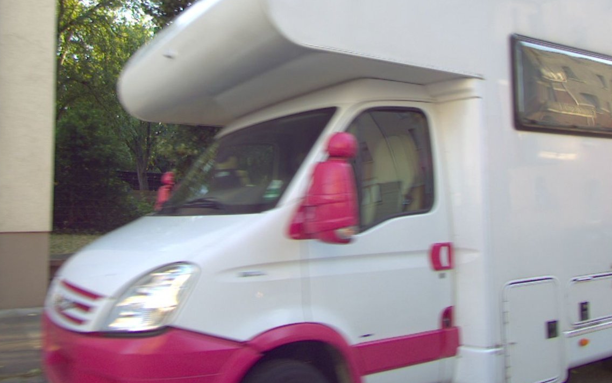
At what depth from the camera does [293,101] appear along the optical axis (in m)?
3.26

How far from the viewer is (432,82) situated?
337 cm

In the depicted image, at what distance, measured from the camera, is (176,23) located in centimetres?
288

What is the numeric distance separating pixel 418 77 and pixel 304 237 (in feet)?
5.04

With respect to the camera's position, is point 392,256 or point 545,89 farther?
point 545,89

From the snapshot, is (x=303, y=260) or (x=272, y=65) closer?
(x=303, y=260)

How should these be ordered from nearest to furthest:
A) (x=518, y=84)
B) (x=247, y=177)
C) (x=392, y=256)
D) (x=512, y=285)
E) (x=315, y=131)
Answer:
1. (x=315, y=131)
2. (x=247, y=177)
3. (x=392, y=256)
4. (x=512, y=285)
5. (x=518, y=84)

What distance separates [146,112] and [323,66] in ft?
5.64

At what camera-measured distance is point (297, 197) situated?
7.79 ft

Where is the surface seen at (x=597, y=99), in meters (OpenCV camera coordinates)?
(2.19, -0.67, 4.35)

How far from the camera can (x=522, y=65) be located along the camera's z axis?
387 centimetres

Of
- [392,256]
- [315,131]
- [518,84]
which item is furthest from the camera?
[518,84]

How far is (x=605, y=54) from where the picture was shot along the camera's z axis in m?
4.30

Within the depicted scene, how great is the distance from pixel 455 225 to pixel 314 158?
50.1 inches

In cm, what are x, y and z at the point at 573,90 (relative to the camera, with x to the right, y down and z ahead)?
(194, -71, 417)

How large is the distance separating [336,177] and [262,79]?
1.16m

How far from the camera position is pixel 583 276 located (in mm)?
4037

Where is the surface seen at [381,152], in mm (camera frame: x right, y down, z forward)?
(492, -253, 3627)

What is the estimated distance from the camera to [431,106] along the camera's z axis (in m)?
3.42

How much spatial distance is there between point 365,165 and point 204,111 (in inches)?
54.1

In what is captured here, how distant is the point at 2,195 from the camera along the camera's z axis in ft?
18.3

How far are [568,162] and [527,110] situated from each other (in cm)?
48

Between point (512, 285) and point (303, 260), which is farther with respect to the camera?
point (512, 285)
